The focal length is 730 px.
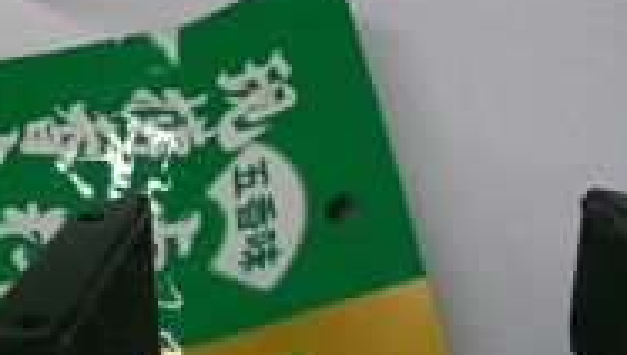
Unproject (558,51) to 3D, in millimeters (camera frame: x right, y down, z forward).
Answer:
(69, -36, 208)

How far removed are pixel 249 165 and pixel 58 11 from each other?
124mm

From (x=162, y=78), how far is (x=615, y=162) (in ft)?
0.39

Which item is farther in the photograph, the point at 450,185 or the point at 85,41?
the point at 85,41

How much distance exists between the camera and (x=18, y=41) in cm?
24.7

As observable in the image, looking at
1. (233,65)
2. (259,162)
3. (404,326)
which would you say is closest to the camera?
(404,326)

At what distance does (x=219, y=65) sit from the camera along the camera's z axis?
7.74 inches

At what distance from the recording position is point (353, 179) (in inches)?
6.31

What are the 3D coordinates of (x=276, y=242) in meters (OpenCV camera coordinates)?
(-0.008, 0.014, 0.156)

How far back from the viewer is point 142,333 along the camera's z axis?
0.09 m

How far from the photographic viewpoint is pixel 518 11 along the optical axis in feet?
0.72

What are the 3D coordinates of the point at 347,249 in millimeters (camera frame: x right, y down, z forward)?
(7, 15, 150)

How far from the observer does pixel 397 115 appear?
0.660ft

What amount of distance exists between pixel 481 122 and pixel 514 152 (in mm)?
13

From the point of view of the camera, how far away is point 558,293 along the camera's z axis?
16.1cm

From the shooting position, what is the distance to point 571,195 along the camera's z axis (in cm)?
17.7

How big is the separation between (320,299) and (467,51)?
3.97 inches

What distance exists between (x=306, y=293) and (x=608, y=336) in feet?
0.22

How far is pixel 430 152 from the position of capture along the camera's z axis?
0.19 m

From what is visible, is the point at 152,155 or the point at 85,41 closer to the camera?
the point at 152,155

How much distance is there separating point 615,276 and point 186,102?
0.425 ft

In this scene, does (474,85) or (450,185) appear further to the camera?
(474,85)

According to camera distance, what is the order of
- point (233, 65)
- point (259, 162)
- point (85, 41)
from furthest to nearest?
point (85, 41)
point (233, 65)
point (259, 162)
